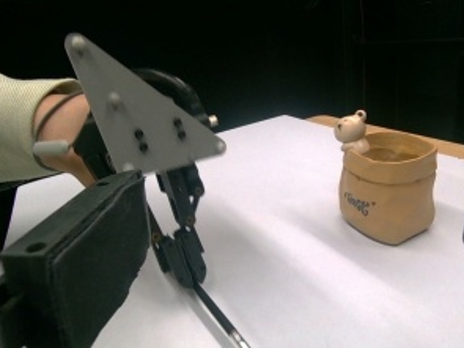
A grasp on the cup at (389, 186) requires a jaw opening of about 3.0 inches.
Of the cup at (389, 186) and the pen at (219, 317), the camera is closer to the pen.
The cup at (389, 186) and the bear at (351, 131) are 2.2 inches apart.
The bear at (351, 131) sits 11.4 inches from the camera.
